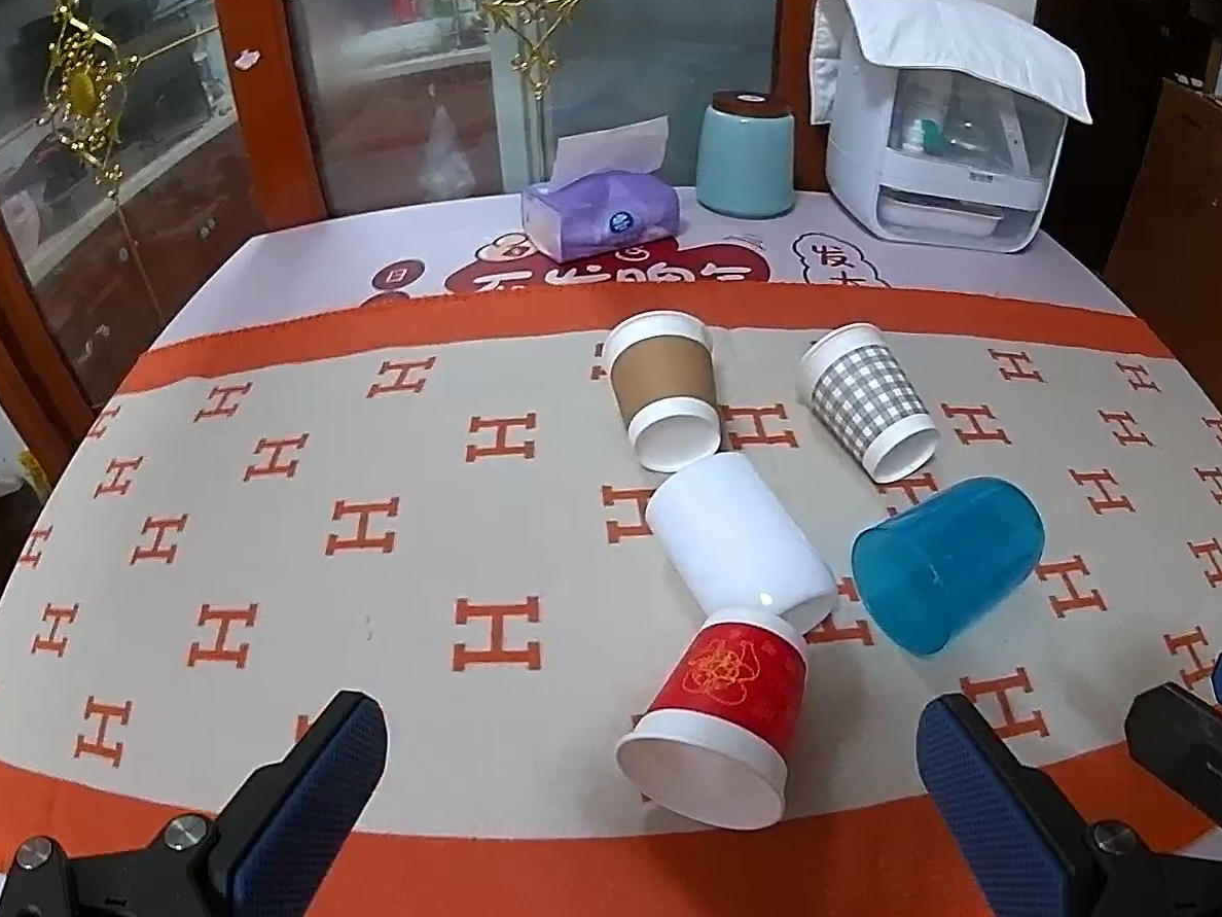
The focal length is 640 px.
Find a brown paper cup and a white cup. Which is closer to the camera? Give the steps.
Brown paper cup: at (660, 367), depth ~ 37.0 cm
White cup: at (718, 521), depth ~ 30.0 cm
Compare the depths: 30.0 < 37.0
Closer: white cup
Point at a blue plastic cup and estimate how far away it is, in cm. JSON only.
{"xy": [935, 567], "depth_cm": 27.2}
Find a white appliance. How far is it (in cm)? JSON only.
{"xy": [946, 103], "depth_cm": 51.1}
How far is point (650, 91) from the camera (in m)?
0.66
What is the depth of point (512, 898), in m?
0.23
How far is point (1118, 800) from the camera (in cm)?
24.4
